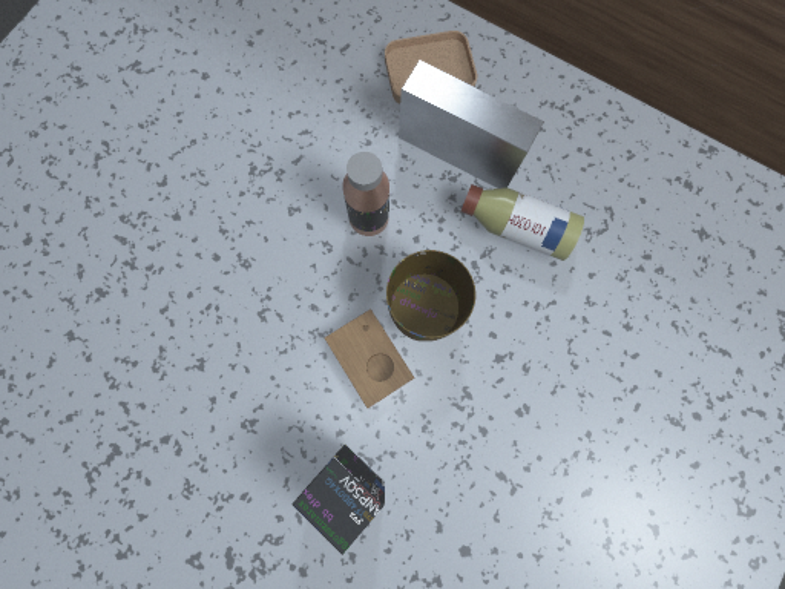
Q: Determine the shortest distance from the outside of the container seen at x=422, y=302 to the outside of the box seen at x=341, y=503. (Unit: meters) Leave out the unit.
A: 0.12
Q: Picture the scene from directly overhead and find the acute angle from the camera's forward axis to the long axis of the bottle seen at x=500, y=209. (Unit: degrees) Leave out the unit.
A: 72
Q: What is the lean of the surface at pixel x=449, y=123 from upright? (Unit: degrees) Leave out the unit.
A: 1
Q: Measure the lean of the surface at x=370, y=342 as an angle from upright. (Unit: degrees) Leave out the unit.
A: 90
